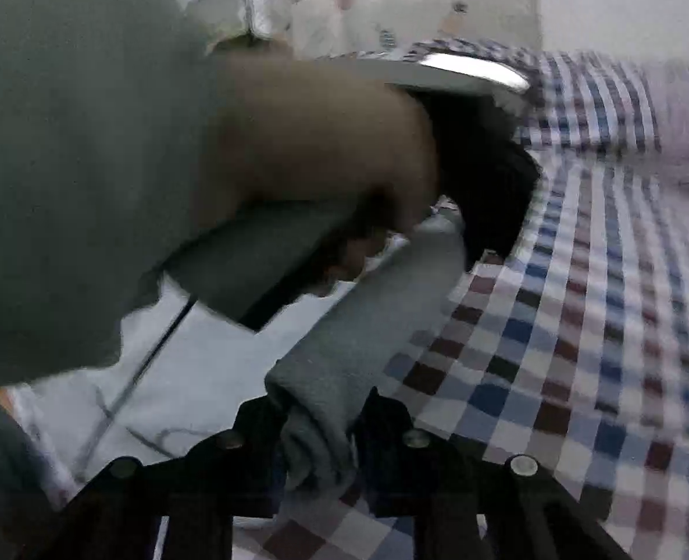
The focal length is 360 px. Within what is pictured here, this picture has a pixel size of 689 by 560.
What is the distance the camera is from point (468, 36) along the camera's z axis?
100.8cm

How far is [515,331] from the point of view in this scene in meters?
0.27

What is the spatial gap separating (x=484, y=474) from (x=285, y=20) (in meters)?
1.80

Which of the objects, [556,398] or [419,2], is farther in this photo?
[419,2]

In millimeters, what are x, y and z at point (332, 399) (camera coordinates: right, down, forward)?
(-3, 33, 95)

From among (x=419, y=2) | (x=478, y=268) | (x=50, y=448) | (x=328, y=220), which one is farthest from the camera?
(x=419, y=2)

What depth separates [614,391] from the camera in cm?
21.3

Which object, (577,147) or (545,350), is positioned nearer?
(545,350)

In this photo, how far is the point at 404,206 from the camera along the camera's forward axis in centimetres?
11.5

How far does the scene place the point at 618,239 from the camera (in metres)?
0.38

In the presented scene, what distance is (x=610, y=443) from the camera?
0.17 metres

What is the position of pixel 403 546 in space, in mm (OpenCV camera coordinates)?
(31, 132, 141)

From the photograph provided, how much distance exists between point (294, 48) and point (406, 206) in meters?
1.68

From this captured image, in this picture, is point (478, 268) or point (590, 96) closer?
point (478, 268)

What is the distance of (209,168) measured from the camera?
7.4 centimetres

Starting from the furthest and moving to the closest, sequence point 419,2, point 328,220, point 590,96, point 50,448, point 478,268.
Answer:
1. point 419,2
2. point 590,96
3. point 478,268
4. point 50,448
5. point 328,220

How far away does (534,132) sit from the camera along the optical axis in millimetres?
675

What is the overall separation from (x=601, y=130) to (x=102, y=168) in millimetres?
843

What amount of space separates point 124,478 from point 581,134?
2.829ft

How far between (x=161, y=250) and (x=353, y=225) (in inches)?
2.41

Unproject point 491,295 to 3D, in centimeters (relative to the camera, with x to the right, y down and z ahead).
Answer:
(13.5, 1.4, 31.1)

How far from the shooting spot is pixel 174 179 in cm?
6.5

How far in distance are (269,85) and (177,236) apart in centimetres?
4.1
